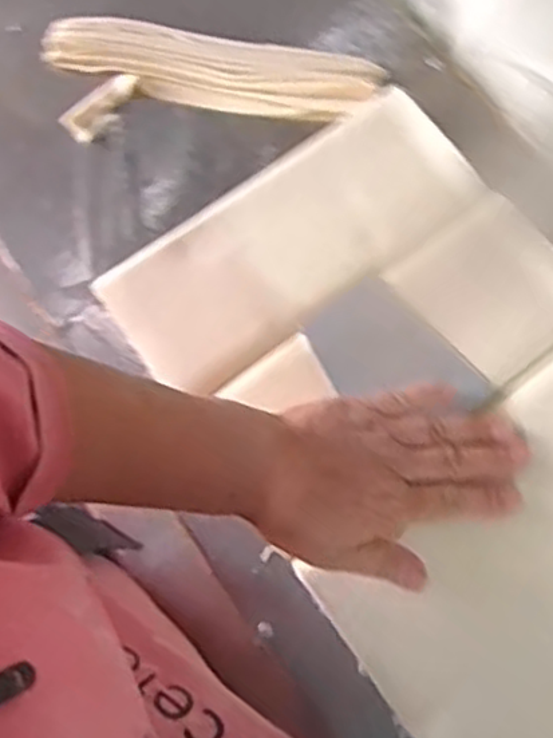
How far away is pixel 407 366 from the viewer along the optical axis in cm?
51.2

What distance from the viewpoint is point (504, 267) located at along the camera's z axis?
532 mm

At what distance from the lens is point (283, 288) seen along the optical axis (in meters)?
0.54

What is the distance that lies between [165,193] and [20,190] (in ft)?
0.35

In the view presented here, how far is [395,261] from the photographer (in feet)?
1.76

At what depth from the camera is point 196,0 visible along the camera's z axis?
643mm

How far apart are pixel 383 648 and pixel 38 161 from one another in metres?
0.42

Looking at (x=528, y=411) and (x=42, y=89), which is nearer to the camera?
(x=528, y=411)

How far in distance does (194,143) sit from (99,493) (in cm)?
30.5

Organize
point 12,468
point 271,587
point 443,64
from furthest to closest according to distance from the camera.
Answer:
point 443,64
point 271,587
point 12,468

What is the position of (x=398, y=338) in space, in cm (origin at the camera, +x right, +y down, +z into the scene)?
(7.7, -2.1, 51.6)

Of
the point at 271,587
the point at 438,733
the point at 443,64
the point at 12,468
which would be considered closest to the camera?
the point at 12,468

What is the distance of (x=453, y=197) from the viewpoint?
543 millimetres

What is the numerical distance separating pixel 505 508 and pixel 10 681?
325mm

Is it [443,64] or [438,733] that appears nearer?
[438,733]

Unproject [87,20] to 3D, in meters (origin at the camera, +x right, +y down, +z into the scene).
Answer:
(-0.149, -0.277, 0.643)

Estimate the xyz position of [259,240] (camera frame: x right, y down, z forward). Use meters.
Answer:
(-0.011, -0.087, 0.548)

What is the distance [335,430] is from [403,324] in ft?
0.30

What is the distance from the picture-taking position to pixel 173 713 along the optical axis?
12.82 inches

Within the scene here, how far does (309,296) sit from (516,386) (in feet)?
0.47

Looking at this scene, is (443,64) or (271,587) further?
(443,64)

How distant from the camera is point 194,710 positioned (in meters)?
0.33

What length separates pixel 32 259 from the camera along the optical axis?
607mm
